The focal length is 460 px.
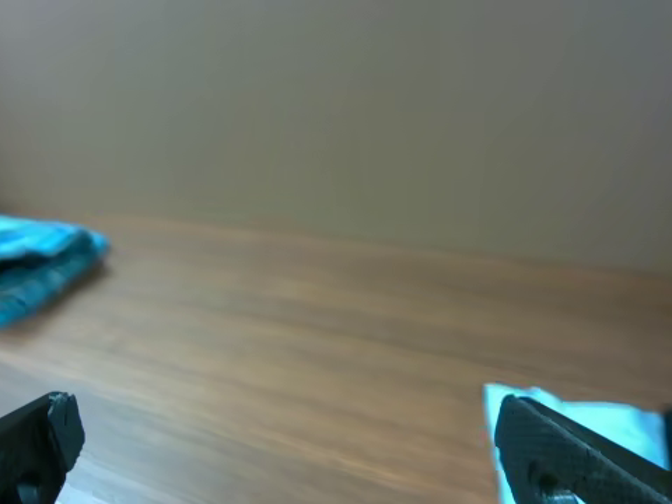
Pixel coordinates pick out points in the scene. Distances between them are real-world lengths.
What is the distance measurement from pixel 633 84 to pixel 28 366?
0.668 meters

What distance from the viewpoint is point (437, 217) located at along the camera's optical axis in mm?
617

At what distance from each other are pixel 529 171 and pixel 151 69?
0.533 meters

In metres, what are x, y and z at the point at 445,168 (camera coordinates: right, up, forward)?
(0.135, 0.104, 0.584)

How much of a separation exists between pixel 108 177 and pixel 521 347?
2.261ft

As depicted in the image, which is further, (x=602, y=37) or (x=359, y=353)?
(x=602, y=37)

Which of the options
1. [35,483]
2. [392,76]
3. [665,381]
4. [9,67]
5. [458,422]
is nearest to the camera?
[35,483]

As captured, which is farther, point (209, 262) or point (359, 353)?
point (209, 262)

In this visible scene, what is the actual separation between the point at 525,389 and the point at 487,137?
0.296 meters

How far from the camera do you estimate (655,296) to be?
1.716ft

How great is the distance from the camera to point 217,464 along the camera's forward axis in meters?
0.320

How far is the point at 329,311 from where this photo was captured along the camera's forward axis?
502 mm

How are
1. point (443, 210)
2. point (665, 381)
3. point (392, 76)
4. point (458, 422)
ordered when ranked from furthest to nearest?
point (443, 210)
point (392, 76)
point (665, 381)
point (458, 422)

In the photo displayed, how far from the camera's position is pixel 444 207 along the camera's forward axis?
608 millimetres

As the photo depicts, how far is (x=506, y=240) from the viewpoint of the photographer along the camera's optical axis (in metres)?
0.605

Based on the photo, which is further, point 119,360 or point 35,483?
point 119,360

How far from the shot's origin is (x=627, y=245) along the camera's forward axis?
1.857ft

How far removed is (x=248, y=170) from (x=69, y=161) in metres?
0.367

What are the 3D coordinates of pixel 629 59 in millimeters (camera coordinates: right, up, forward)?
(290, 192, 480)

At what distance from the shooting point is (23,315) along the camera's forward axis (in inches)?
19.22

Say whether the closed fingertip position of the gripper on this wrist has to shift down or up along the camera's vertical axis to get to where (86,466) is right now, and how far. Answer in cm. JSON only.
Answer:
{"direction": "down", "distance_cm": 12.4}

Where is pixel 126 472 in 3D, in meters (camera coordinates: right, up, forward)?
(-0.151, -0.159, 0.312)

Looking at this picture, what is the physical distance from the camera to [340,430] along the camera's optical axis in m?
0.351

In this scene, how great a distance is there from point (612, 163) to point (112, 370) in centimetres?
56.7

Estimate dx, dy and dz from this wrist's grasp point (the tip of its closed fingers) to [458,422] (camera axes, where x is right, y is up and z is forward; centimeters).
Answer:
(10.3, -9.7, 26.6)

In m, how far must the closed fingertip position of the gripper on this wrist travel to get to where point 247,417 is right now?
0.291

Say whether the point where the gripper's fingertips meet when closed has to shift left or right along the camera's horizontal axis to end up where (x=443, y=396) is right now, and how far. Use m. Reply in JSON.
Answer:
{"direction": "right", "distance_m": 0.097}
